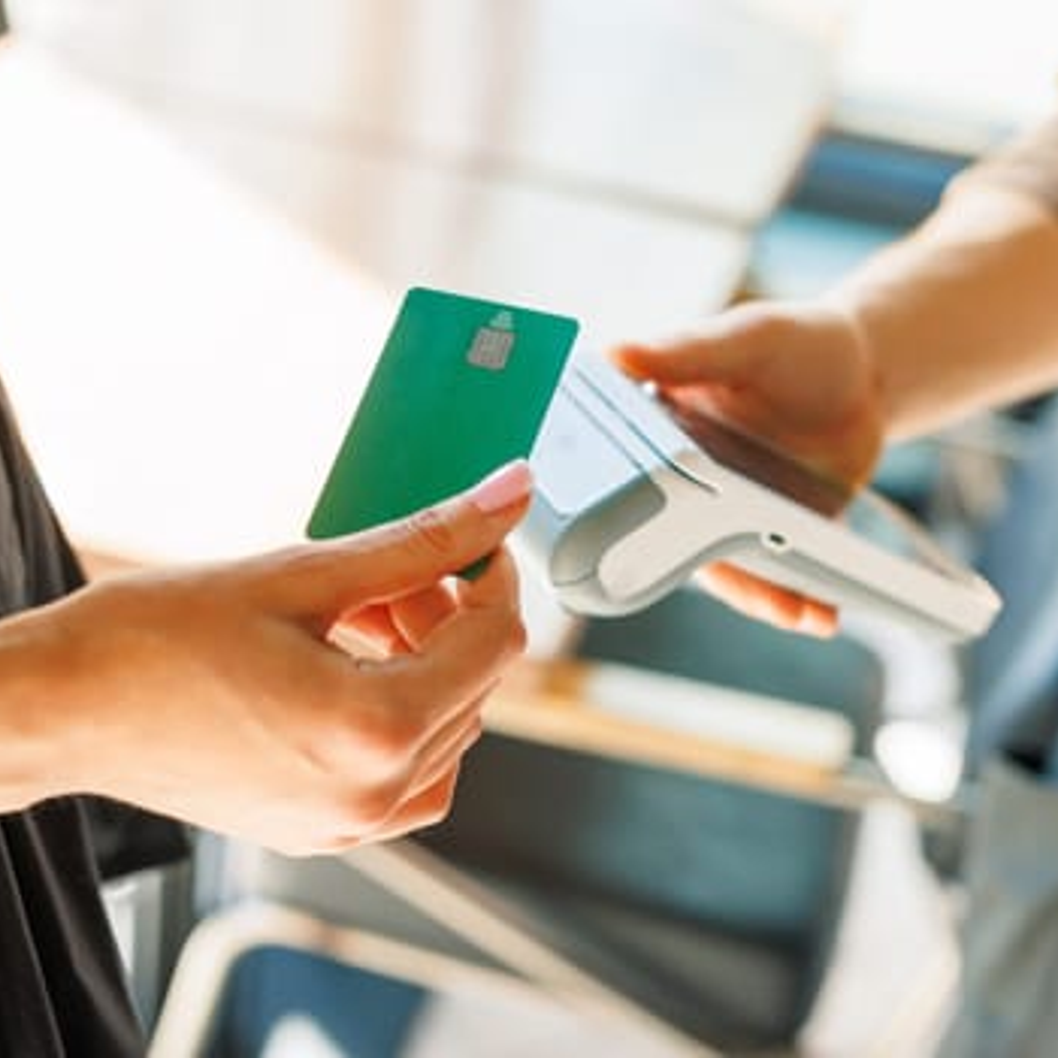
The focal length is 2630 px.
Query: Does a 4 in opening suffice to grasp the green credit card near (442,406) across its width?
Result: yes
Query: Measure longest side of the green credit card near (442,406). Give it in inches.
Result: 3.4 in
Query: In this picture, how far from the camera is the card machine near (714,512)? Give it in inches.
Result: 31.4 in
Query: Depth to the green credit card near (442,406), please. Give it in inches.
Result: 28.4 in
